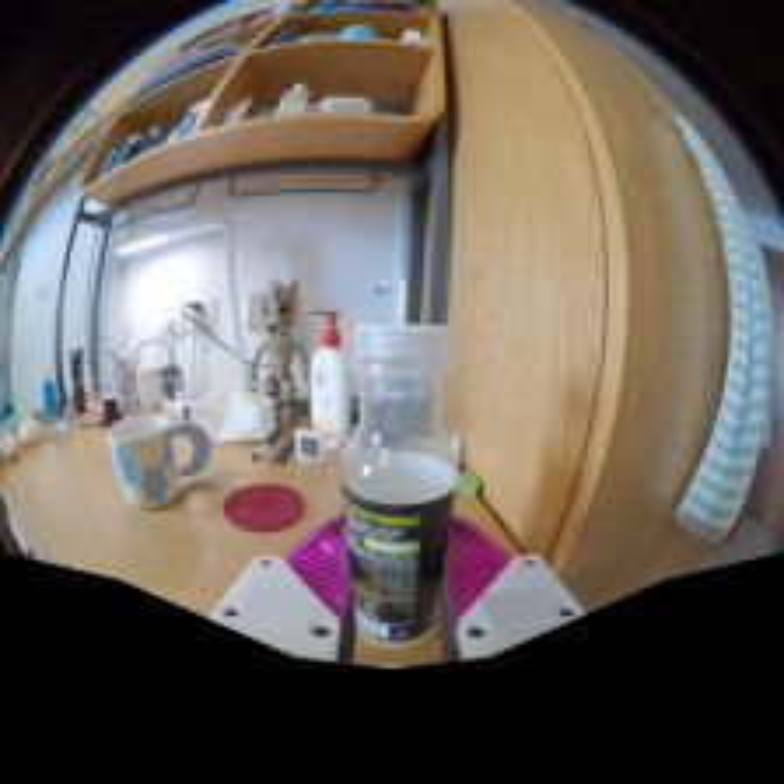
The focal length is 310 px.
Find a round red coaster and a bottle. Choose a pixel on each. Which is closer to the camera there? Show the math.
Round red coaster: at (253, 509), depth ≈ 27.5 cm
Bottle: at (397, 467), depth ≈ 9.5 cm
Depths: 9.5 < 27.5
Answer: bottle
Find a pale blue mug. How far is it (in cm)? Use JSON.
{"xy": [141, 453], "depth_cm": 21.3}
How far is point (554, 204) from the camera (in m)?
0.195
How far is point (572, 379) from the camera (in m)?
0.201
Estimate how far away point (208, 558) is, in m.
0.192
